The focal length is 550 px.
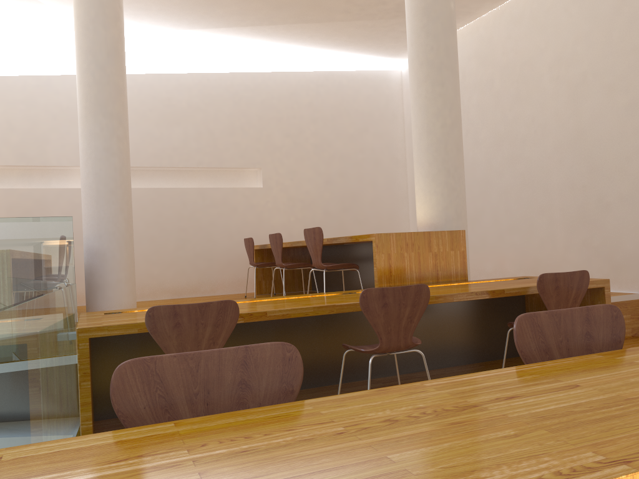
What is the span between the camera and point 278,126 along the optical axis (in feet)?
24.5

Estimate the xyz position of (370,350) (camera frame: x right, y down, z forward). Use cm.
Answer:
(25, 53, 266)

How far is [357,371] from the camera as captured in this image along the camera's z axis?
369 centimetres

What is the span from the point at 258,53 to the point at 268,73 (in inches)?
13.4

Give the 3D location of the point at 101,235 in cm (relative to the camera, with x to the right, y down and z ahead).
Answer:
(-190, -4, 481)

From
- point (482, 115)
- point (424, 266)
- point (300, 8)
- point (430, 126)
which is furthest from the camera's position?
point (482, 115)

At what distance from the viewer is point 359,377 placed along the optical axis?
3.70 m

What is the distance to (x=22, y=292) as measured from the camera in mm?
2980

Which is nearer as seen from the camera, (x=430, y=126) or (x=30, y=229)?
(x=30, y=229)

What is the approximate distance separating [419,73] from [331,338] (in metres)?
2.44

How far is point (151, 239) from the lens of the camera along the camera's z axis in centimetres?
679

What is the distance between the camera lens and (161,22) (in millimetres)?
6377

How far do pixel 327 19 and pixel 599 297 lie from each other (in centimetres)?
444

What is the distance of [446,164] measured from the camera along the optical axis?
4609 mm

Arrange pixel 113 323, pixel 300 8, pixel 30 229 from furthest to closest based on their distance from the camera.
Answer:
1. pixel 300 8
2. pixel 30 229
3. pixel 113 323

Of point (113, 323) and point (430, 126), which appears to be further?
point (430, 126)

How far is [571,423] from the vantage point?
0.85m

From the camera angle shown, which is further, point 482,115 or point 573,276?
point 482,115

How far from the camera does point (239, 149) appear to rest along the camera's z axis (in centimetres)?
725

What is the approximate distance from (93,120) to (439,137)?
2.98 metres

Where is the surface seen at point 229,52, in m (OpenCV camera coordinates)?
(-1.19, -2.50, 7.37)

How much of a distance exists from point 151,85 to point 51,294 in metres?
5.17

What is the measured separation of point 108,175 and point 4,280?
6.76 feet
